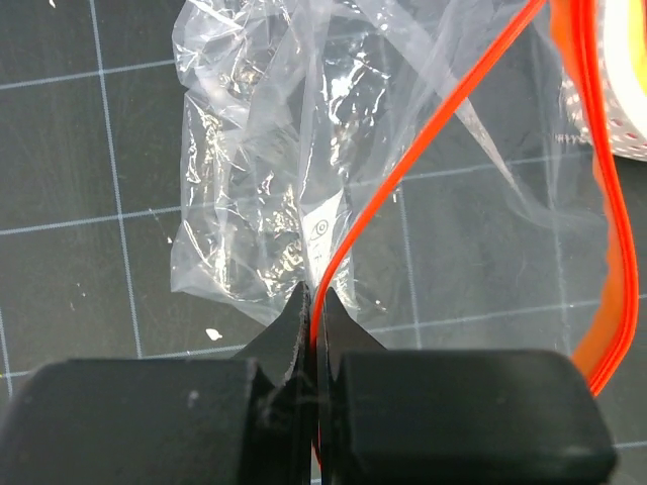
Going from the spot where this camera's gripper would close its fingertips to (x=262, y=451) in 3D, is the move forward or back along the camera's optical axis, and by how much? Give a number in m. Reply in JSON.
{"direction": "back", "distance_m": 0.106}

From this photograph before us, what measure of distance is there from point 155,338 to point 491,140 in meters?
0.287

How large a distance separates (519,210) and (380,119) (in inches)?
4.73

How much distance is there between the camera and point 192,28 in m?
0.288

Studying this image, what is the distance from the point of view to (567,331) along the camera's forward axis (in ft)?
0.942

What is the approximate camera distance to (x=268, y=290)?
0.287m

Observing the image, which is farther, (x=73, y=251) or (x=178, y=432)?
(x=73, y=251)

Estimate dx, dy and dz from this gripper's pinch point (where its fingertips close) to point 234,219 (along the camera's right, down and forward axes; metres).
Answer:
(-0.062, -0.036, 0.139)

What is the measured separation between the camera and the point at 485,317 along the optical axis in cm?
28.8

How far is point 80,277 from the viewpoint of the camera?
0.295m

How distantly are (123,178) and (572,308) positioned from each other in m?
0.343

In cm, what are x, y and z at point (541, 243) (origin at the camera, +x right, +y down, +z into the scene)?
(15.7, -0.1, 28.6)

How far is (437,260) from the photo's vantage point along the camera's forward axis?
0.288 meters

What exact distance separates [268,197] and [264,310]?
8.2cm

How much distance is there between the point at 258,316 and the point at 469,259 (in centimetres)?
16.0

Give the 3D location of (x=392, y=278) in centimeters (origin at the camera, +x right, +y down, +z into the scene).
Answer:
(5.0, 2.5, 28.9)

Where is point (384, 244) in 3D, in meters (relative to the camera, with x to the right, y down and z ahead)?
(0.044, 0.000, 0.289)

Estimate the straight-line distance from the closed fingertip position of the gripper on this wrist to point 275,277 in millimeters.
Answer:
139

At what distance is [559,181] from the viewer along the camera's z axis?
0.284 m

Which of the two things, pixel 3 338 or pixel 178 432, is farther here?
pixel 3 338

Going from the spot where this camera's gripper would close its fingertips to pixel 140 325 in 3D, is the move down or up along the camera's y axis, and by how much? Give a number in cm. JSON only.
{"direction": "down", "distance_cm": 4.2}

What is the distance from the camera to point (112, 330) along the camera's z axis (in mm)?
296

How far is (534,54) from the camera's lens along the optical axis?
28.2cm

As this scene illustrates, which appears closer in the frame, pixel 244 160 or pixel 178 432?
pixel 178 432

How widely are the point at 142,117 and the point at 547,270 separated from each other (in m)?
0.317
